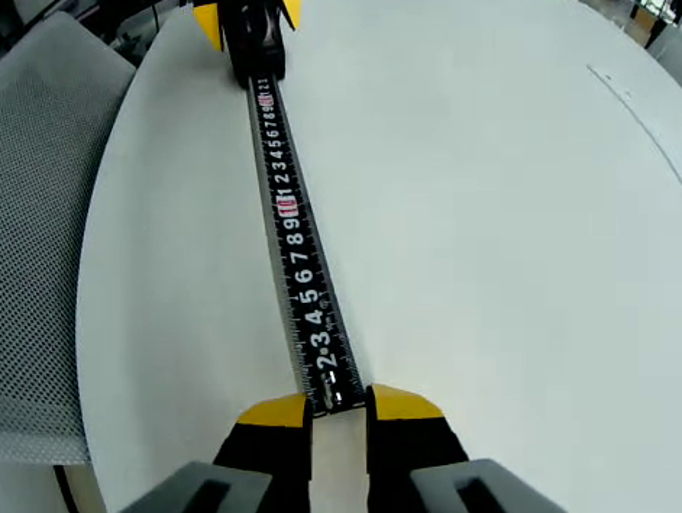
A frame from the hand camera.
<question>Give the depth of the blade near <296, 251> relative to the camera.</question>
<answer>14.6 cm</answer>
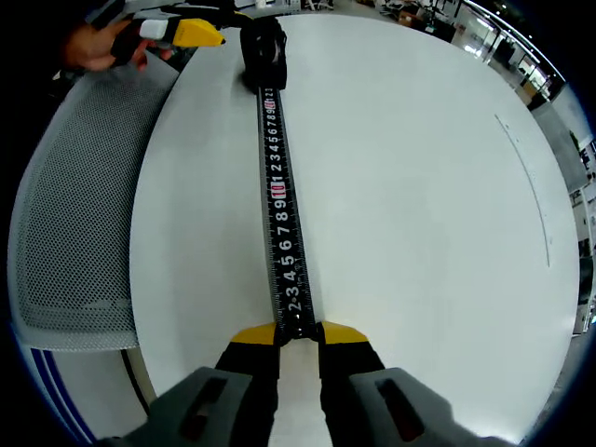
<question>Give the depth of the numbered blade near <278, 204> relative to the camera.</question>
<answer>13.0 cm</answer>
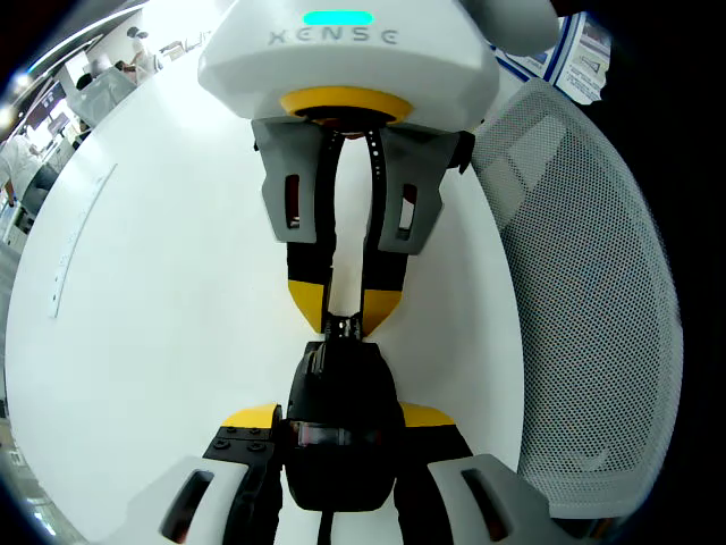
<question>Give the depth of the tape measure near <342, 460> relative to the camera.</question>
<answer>7.0 cm</answer>
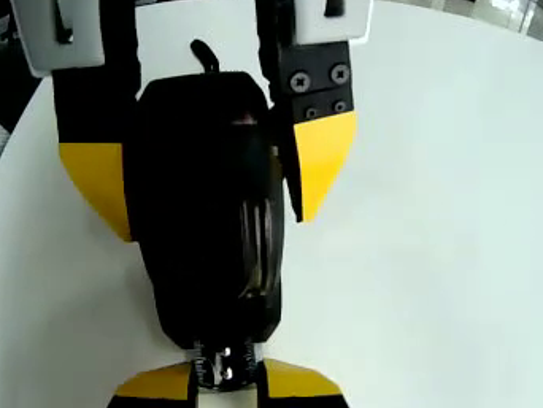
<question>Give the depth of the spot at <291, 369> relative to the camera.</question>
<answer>9.9 cm</answer>
